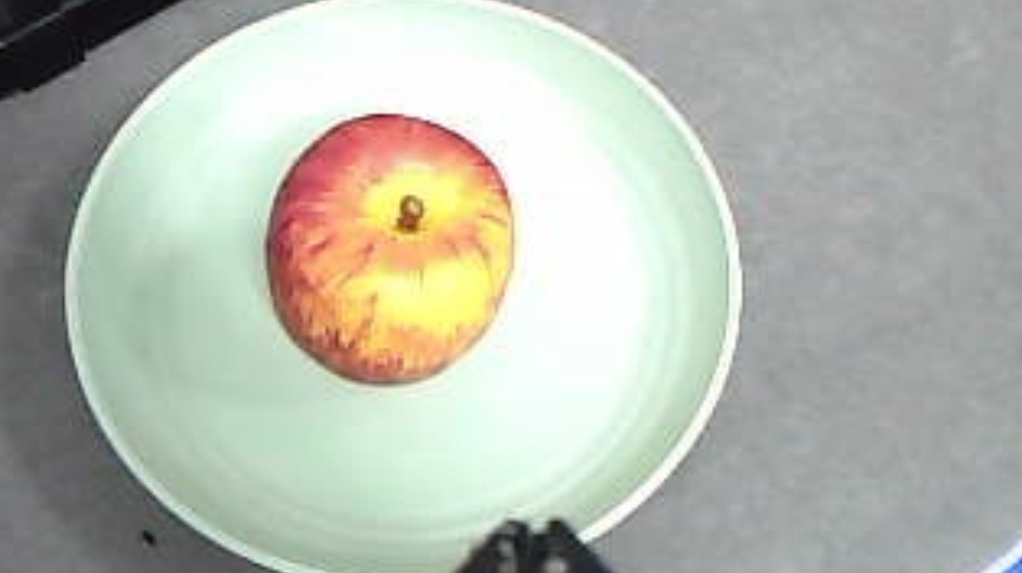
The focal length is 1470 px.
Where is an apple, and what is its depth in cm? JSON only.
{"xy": [395, 245], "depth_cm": 39.5}
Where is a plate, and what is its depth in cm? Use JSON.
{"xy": [603, 301], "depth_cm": 45.8}
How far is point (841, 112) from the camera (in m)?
0.504
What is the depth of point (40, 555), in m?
0.422
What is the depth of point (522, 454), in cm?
43.5
